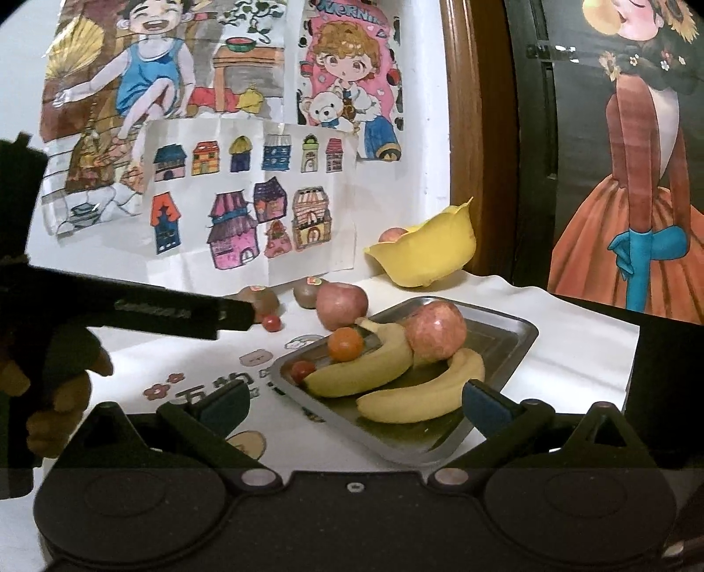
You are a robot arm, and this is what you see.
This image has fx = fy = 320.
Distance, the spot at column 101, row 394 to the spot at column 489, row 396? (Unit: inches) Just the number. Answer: 14.9
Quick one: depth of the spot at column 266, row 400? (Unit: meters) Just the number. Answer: 0.297
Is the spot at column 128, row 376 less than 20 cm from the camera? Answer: no
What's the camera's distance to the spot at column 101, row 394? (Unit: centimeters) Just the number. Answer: 27.7
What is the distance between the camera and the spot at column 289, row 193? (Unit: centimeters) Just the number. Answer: 49.5
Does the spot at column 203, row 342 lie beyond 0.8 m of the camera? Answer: no
